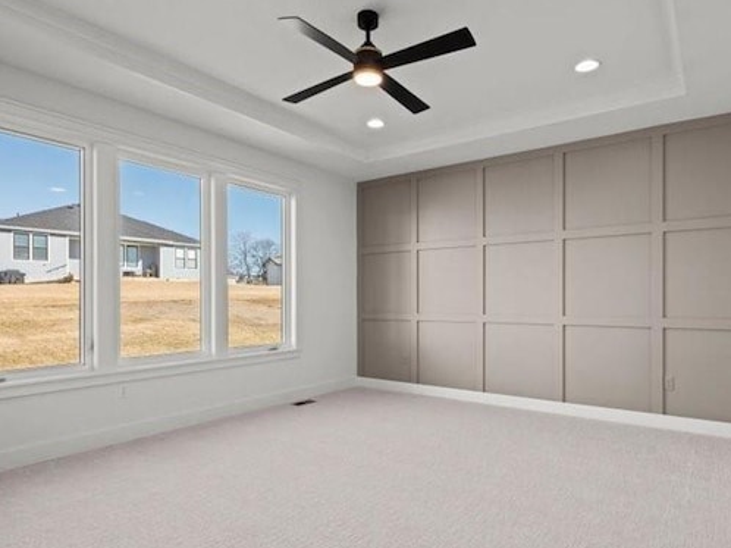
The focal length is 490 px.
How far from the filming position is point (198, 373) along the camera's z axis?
4749mm

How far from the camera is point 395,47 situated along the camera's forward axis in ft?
11.6

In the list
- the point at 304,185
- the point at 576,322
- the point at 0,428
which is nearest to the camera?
the point at 0,428

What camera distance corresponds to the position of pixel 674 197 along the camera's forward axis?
439 cm

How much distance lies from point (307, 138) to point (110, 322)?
8.15 feet

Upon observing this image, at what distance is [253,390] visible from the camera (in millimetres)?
5248

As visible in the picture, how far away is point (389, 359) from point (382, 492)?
3404mm

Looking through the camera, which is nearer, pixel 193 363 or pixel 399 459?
pixel 399 459

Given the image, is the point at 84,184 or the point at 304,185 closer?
the point at 84,184

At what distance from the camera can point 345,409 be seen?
17.1 ft

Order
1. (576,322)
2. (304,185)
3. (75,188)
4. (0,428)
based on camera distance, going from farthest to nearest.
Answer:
(304,185) > (576,322) > (75,188) > (0,428)

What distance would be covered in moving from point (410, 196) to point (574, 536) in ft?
14.9

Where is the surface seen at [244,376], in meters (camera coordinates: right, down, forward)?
(-1.26, 1.08, 5.17)

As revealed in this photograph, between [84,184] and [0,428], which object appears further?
[84,184]

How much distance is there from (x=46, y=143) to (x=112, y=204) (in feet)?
2.00

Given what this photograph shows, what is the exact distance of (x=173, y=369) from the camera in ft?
14.9

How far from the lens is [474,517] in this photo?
258cm

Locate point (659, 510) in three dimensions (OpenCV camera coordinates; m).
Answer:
(1.65, 1.32, 2.62)

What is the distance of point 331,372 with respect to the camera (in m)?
6.26

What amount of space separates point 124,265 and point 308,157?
2.31m

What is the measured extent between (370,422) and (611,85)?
3592 mm

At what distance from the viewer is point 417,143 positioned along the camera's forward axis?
545 centimetres

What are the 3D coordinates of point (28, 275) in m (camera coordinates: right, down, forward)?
(-2.51, 0.02, 3.81)
